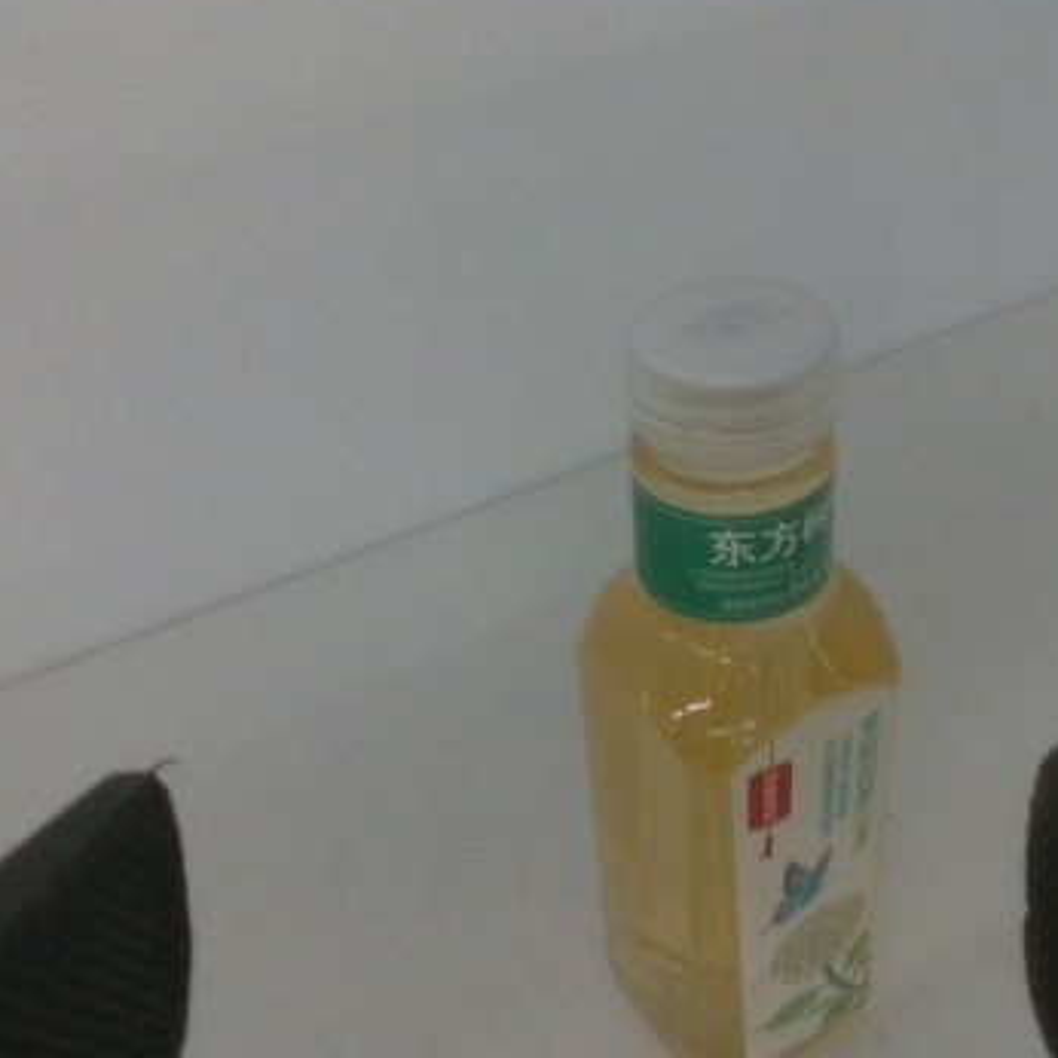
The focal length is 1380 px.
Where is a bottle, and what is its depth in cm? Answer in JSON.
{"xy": [738, 655], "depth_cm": 27.8}
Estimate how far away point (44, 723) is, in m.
0.482
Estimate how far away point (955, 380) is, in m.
0.598
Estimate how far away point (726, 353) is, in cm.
25.0
